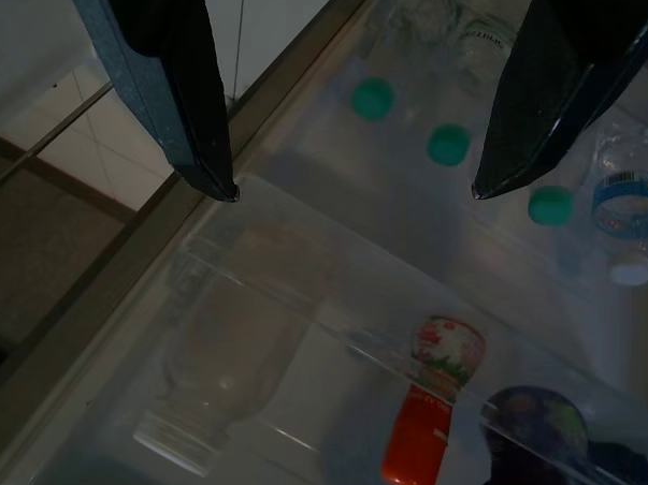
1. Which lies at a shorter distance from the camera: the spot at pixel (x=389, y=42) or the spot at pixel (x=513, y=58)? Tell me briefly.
The spot at pixel (x=513, y=58).
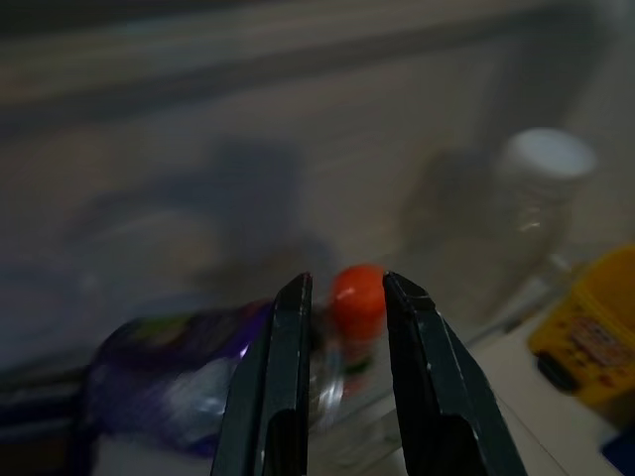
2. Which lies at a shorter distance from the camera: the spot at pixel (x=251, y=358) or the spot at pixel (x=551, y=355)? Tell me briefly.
The spot at pixel (x=251, y=358).
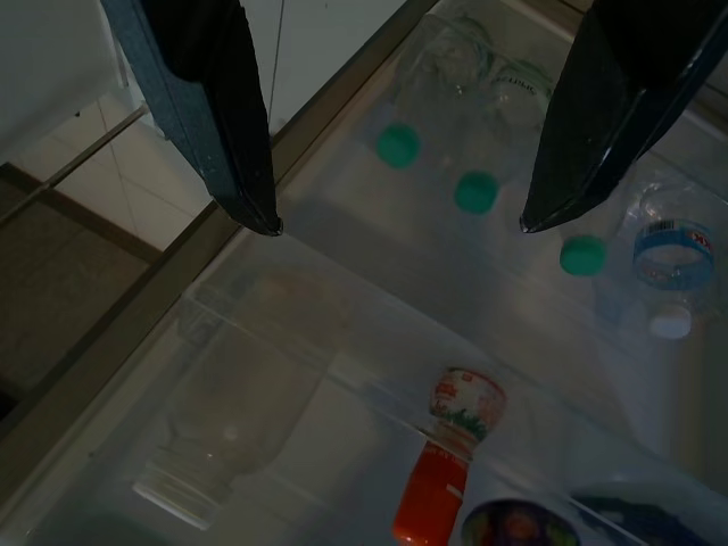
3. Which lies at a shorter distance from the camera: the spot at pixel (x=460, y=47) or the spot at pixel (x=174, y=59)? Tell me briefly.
The spot at pixel (x=174, y=59).
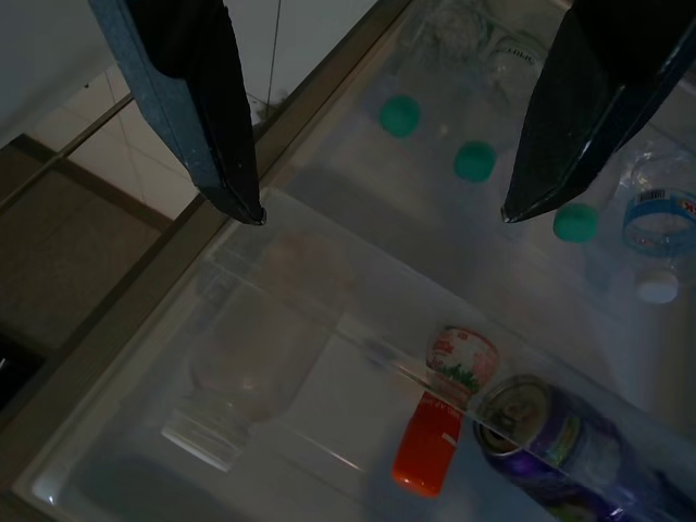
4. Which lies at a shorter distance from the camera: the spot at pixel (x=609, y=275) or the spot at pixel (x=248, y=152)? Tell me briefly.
The spot at pixel (x=248, y=152).
